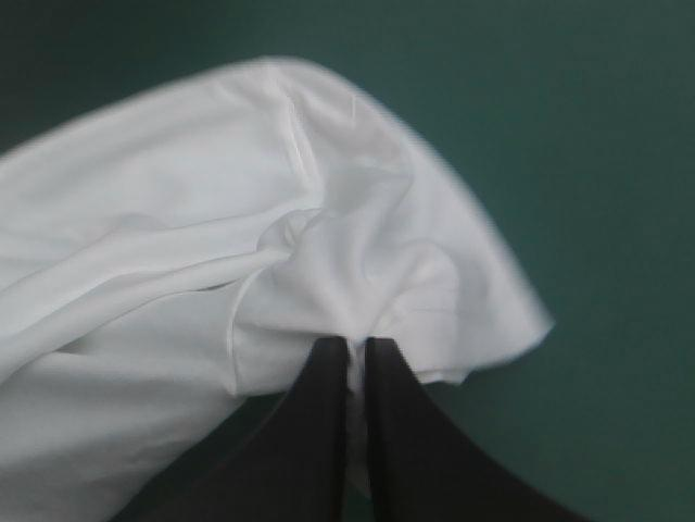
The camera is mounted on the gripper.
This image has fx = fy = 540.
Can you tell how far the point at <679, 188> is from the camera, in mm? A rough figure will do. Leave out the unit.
271
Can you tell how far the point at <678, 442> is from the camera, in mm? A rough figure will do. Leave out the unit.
244
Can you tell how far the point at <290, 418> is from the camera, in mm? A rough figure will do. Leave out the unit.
85
